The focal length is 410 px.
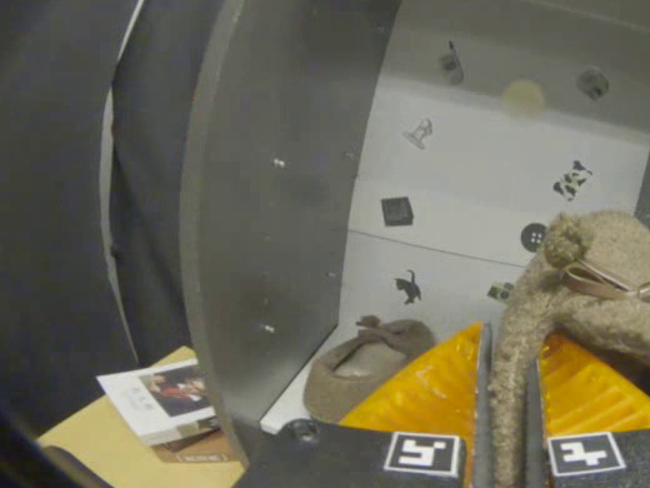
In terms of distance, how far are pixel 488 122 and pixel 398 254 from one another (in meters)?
0.220

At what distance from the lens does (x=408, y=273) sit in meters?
0.518

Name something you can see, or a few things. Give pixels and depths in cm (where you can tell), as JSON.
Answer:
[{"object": "fuzzy brown shoe", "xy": [608, 298]}, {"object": "leaflet", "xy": [160, 401]}, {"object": "grey shoe cabinet", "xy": [278, 188], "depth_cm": 32.7}]

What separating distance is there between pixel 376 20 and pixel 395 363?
413 millimetres

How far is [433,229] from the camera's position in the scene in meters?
0.490

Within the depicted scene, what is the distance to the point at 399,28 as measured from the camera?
1.455 ft

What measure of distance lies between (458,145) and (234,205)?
302mm

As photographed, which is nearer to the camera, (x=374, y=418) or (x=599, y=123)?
(x=374, y=418)

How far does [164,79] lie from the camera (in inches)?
32.34

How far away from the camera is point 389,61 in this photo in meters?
0.459

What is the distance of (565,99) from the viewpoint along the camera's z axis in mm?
391

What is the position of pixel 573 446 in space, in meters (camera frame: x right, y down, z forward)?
(0.044, 0.052, 0.066)

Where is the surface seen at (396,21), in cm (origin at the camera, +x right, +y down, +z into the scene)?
(6.8, -31.6, 44.2)

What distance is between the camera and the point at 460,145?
0.453m

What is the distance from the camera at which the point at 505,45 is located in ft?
1.319

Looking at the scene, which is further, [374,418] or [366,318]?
[366,318]

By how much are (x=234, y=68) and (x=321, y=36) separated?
0.393ft

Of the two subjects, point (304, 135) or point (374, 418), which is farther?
point (304, 135)
